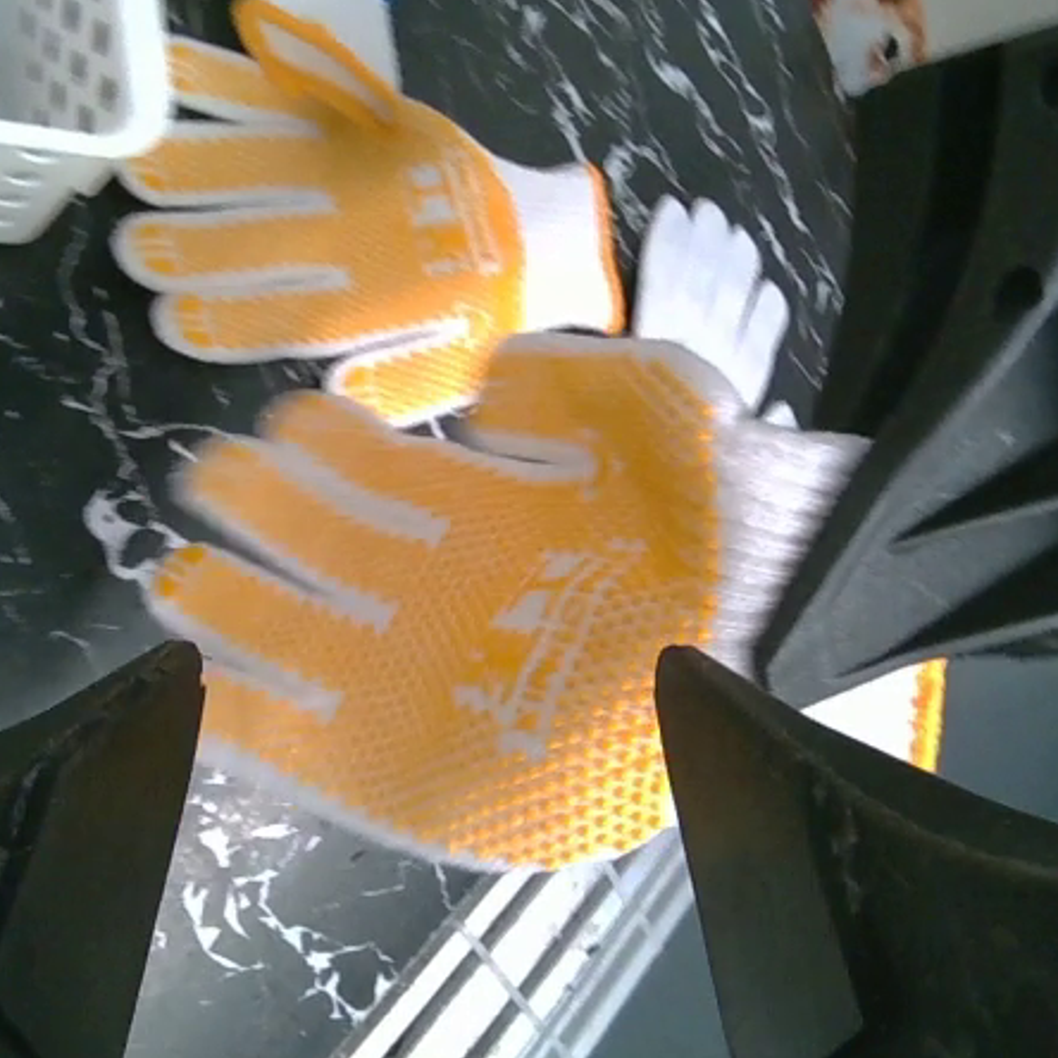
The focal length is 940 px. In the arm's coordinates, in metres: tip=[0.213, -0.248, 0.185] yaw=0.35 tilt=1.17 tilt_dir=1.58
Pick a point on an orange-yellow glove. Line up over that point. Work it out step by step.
Orange-yellow glove: pixel (437, 623)
Spot straight below the gripper: (303, 671)
Offset right in the picture ≈ 0.018 m
Offset up in the picture ≈ 0.009 m
Picture right, in the arm's axes = (cos(yaw), sin(yaw)) = (cos(0.35), sin(0.35)) = (0.939, 0.343)
Picture up, in the arm's axes = (-sin(yaw), cos(yaw)) = (-0.343, 0.939)
Move = offset right × picture right + offset up × picture up = 0.018 × (0.939, 0.343) + 0.009 × (-0.343, 0.939) = (0.014, 0.015) m
Goal = tip + move = (0.213, -0.248) + (0.014, 0.015) = (0.227, -0.233) m
Length of the move = √(0.014² + 0.015²) = 0.021 m
Lined up already (within 0.02 m)? 0.021 ≥ 0.02, so no
